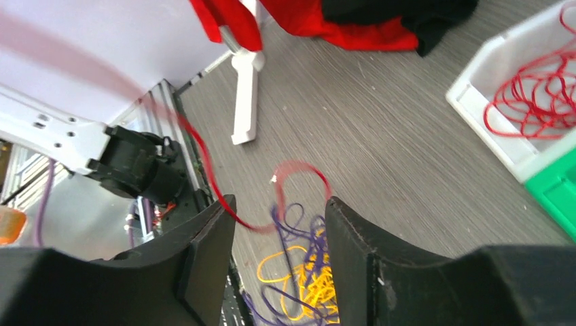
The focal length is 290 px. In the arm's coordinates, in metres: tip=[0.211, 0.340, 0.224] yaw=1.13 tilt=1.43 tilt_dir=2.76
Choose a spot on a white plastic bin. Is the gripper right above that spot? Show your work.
White plastic bin: pixel (538, 35)
Spot straight below the gripper: (363, 276)
Offset right in the image: about 0.208 m
Offset up in the image: about 0.185 m
Image right, in the arm's axes = (cos(yaw), sin(yaw)) = (cos(1.13), sin(1.13)) = (0.427, 0.904)
Image up, in the arm's axes = (-sin(yaw), cos(yaw)) = (-0.904, 0.427)
Move = offset right * image right + offset up * image up = 0.208 * (0.427, 0.904) + 0.185 * (-0.904, 0.427) = (-0.078, 0.267) m
New position = tip + move = (0.211, 0.340) + (-0.078, 0.267) = (0.133, 0.607) m
Length of the move = sqrt((-0.078)^2 + 0.267^2) = 0.278 m
Lined up (within 0.02 m)? 0.278 >= 0.02, so no
